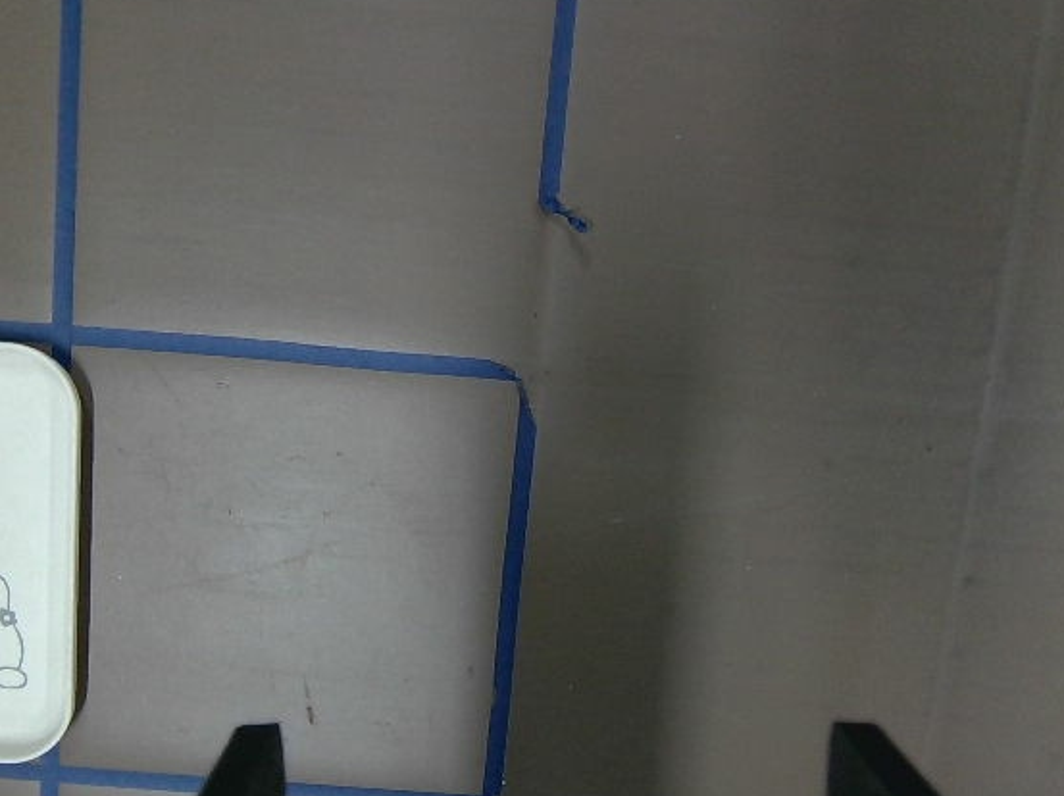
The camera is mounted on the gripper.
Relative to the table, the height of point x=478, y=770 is 0.0 inches.
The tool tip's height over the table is 12.2 inches.
